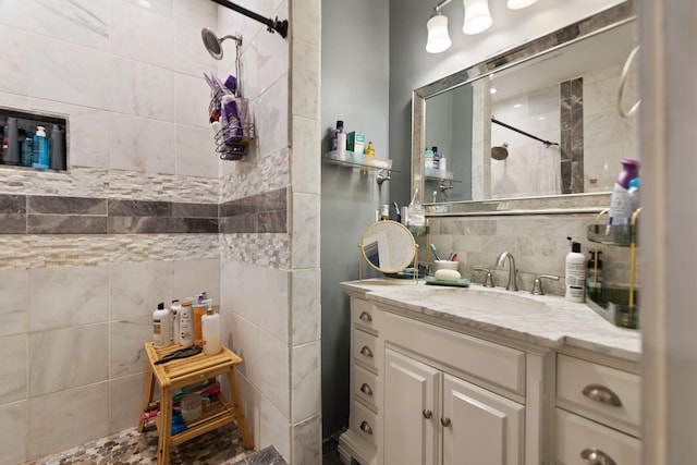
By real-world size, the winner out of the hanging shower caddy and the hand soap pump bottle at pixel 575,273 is the hanging shower caddy.
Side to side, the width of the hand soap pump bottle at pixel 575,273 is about 0.07 metres.
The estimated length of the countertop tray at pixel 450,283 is 0.18 metres.
